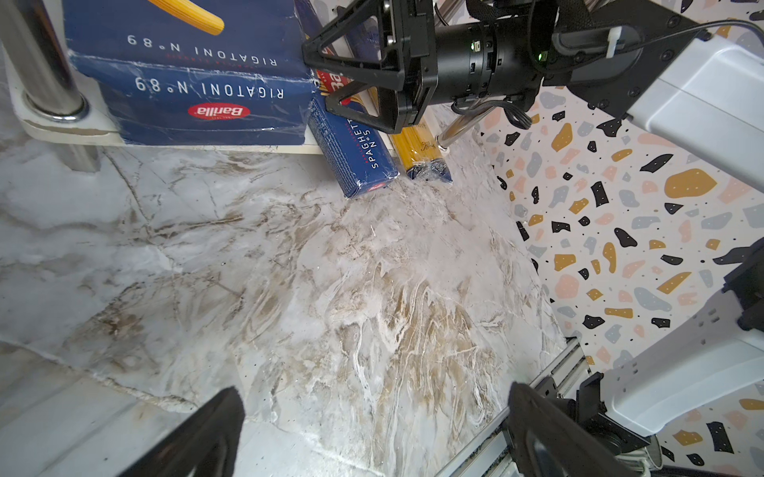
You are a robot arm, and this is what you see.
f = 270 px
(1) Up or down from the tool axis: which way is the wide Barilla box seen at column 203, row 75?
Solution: up
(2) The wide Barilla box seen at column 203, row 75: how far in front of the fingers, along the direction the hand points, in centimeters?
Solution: 13.4 cm
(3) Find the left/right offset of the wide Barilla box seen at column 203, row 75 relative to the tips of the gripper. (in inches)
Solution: 4.3 in to the left
